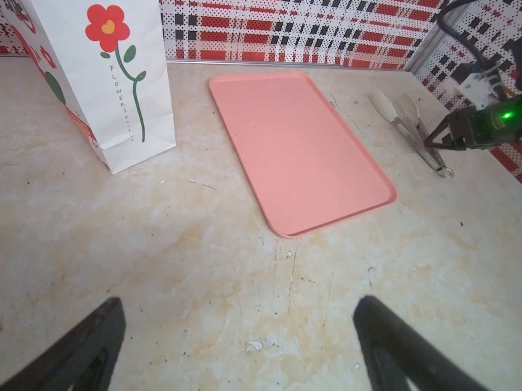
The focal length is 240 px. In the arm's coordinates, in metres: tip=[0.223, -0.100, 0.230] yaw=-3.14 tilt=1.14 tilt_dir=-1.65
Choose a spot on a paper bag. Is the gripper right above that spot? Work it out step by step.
Paper bag: pixel (82, 11)
Going straight down, the gripper lands at: (203, 356)
Gap right in the picture ≈ -0.139 m
Gap up in the picture ≈ 0.220 m
Picture right, in the arm's axes = (cos(yaw), sin(yaw)) = (cos(-3.14), sin(-3.14)) = (-1.000, -0.002)
Picture up, in the arm's axes = (-sin(yaw), cos(yaw)) = (0.002, -1.000)
Move = gap right × picture right + gap up × picture up = -0.139 × (-1.000, -0.002) + 0.220 × (0.002, -1.000) = (0.139, -0.220) m
Goal = tip + move = (0.223, -0.100) + (0.139, -0.220) = (0.362, -0.320) m
Length of the move = √(0.139² + (-0.220)²) = 0.260 m
Lined up (within 0.02 m)? 0.260 ≥ 0.02, so no
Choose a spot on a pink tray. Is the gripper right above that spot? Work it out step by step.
Pink tray: pixel (318, 179)
Going straight down, the gripper lands at: (203, 356)
Gap right in the picture ≈ 0.185 m
Gap up in the picture ≈ 0.247 m
Picture right, in the arm's axes = (cos(yaw), sin(yaw)) = (cos(-3.14), sin(-3.14)) = (-1.000, -0.002)
Picture up, in the arm's axes = (-sin(yaw), cos(yaw)) = (0.002, -1.000)
Move = gap right × picture right + gap up × picture up = 0.185 × (-1.000, -0.002) + 0.247 × (0.002, -1.000) = (-0.185, -0.247) m
Goal = tip + move = (0.223, -0.100) + (-0.185, -0.247) = (0.038, -0.347) m
Length of the move = √((-0.185)² + (-0.247)²) = 0.309 m
Lined up (within 0.02 m)? 0.309 ≥ 0.02, so no
